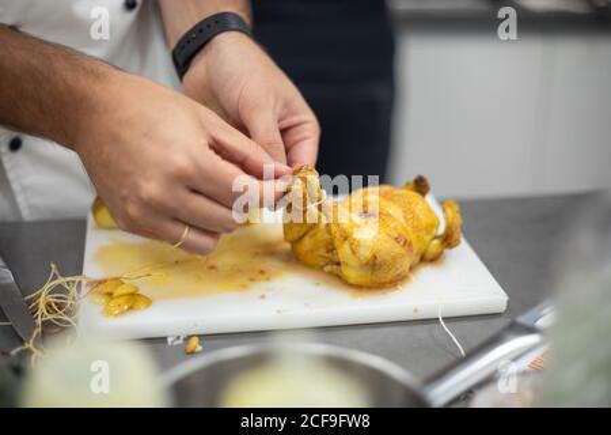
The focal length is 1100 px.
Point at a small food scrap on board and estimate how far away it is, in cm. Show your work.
Pixel: (118, 298)
Opposite edges: (88, 294), (151, 302)
Size in the image = √((151 - 88)² + (302 - 294)²) = 64 px
Actual size ≈ 5.2 cm
Distance = focal length × actual size / size in the image = 1100 × 5.2 / 64 = 89.4 cm
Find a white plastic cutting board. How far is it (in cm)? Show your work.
Pixel: (288, 297)
Opposite edges: (84, 301), (504, 292)
Size in the image = √((504 - 84)² + (301 - 292)²) = 420 px
Actual size ≈ 34.6 cm
Distance = focal length × actual size / size in the image = 1100 × 34.6 / 420 = 90.6 cm
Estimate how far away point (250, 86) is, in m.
1.004
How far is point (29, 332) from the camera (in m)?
0.845
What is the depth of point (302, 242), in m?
0.949
